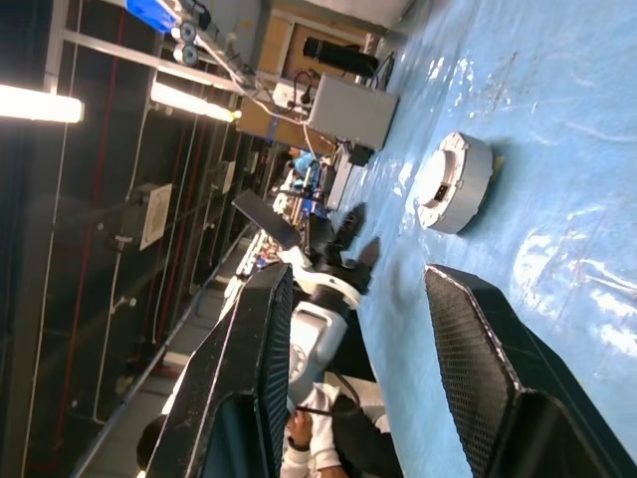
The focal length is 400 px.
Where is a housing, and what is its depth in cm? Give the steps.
Location: (454, 182)
Endpoints: (435, 229), (470, 136)
Span in the image = sqrt((470 - 435)**2 + (229 - 136)**2) = 99 px
True span ~ 8.4 cm
Distance from the camera = focal length * true span / span in the image = 400 * 8.4 / 99 = 33.9 cm
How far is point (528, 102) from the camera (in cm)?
31.2
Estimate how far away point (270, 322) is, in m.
0.074
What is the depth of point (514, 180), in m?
0.299
